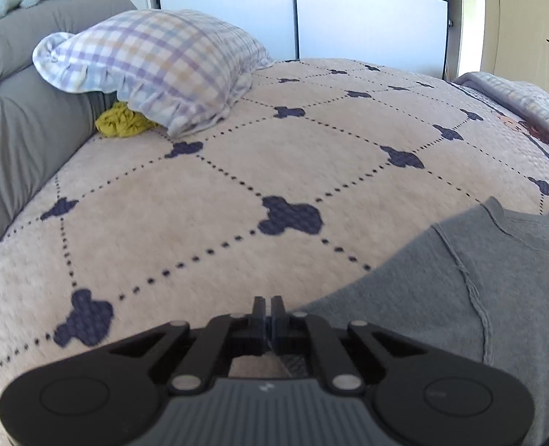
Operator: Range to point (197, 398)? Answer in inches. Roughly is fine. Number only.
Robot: 2
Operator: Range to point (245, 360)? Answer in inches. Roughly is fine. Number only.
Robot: 6
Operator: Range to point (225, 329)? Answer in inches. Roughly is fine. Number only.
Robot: 3
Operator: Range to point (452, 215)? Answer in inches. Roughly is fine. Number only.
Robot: 10
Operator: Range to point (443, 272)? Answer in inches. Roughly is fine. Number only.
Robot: 7
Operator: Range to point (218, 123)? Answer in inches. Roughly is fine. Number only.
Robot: 18
